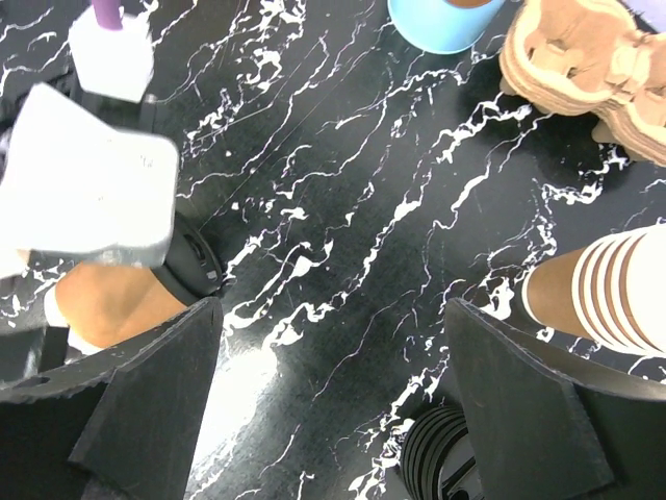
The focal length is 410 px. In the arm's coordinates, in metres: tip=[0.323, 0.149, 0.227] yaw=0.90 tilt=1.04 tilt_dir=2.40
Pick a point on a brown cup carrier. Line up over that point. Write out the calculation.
Brown cup carrier: at (577, 56)
Where the gripper would land: (304, 316)
Error right in the image ≈ 0.260 m
Error up in the image ≈ 0.247 m
Image right, in the arm's axes = (cos(yaw), sin(yaw)) = (cos(0.90), sin(0.90)) = (0.622, 0.783)
Image up, in the arm's axes = (-sin(yaw), cos(yaw)) = (-0.783, 0.622)
Move = error right · image right + error up · image up = 0.260 · (0.622, 0.783) + 0.247 · (-0.783, 0.622) = (-0.032, 0.357) m
Goal = tip + move = (0.323, 0.149) + (-0.032, 0.357) = (0.291, 0.506) m
Length of the move = √((-0.032)² + 0.357²) = 0.358 m
Lined up already (within 0.02 m)? 0.358 ≥ 0.02, so no
